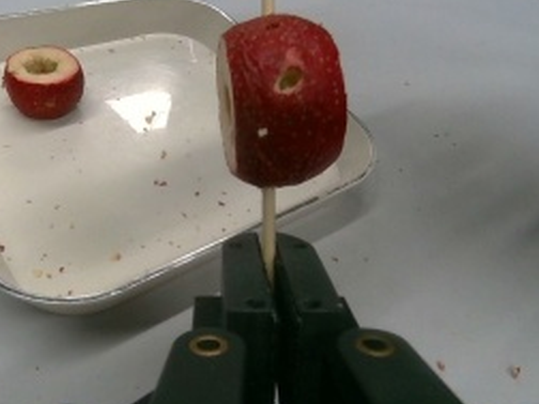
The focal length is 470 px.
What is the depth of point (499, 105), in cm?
25.4
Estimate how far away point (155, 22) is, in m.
0.238
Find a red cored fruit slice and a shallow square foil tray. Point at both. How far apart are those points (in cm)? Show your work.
Red cored fruit slice: at (41, 75), depth ≈ 17.3 cm
Shallow square foil tray: at (95, 197), depth ≈ 16.3 cm
Gap in the image plane ≈ 5.2 cm
Depth gap = 17.3 - 16.3 = 1.0 cm
Total distance = sqrt(gap in the image plane^2 + depth gap^2) = sqrt(5.2^2 + 1.0^2) = 5.3 cm
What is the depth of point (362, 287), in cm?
15.9
